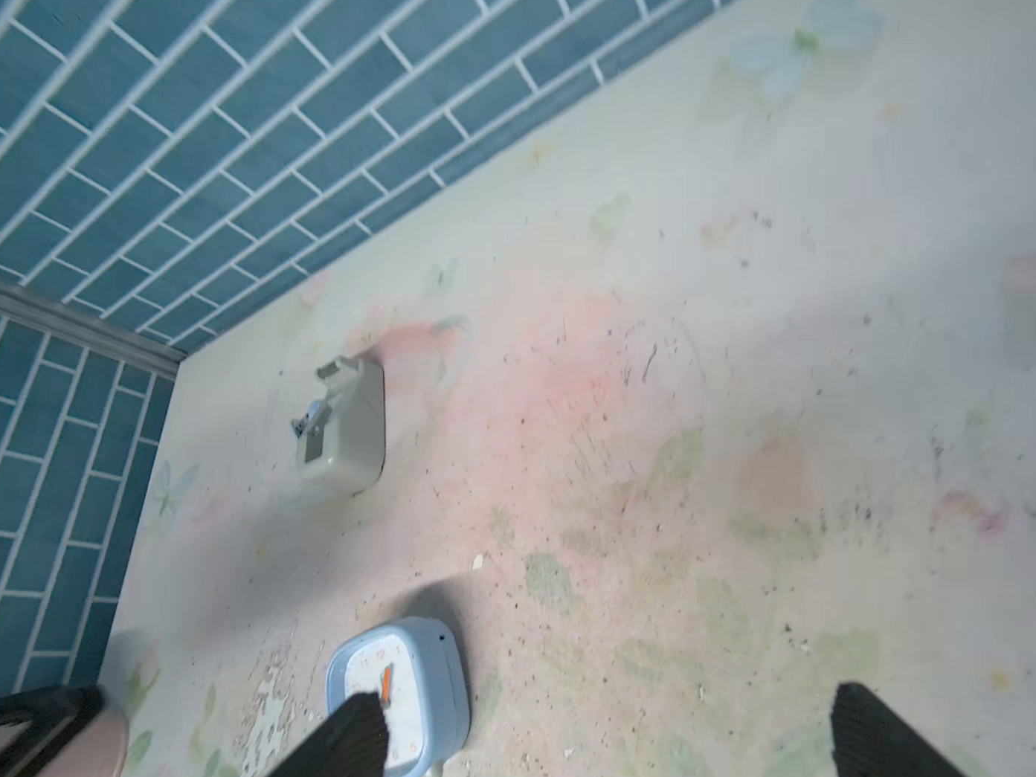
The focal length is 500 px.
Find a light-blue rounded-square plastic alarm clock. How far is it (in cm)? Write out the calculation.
Pixel: (401, 662)
Opposite edges: (363, 633), (449, 756)
Size in the image = sqrt((449 - 363)^2 + (756 - 633)^2) = 150 px
Physical size: about 9.5 cm
Distance from the camera = focal length * physical size / size in the image = 500 * 9.5 / 150 = 31.7 cm
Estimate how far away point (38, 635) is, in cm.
59.3
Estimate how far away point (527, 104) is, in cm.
52.0
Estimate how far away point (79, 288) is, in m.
0.656
